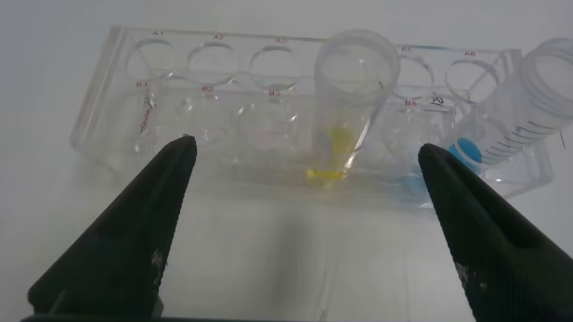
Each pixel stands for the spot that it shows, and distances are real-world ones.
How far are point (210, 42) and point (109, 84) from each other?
95mm

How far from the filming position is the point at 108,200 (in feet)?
0.689

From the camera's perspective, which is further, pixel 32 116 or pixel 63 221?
pixel 32 116

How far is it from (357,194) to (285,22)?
0.170 meters

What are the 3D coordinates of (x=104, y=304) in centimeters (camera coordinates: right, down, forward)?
(-3.9, 3.1, 6.4)

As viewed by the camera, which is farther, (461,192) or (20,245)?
(20,245)

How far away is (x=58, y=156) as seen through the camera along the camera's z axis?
222 millimetres

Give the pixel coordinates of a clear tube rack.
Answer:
(174, 104)

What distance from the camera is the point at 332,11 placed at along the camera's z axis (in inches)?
11.09

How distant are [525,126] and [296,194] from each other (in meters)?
0.132

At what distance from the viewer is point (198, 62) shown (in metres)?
0.228

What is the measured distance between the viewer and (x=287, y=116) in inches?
8.78

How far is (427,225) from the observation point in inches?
8.08

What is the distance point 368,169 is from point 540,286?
151 mm

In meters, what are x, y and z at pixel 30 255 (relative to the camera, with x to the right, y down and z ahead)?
(-0.171, 0.063, 0.196)

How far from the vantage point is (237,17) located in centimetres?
27.4

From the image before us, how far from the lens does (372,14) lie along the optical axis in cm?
28.1

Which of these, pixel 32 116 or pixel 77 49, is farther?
pixel 77 49
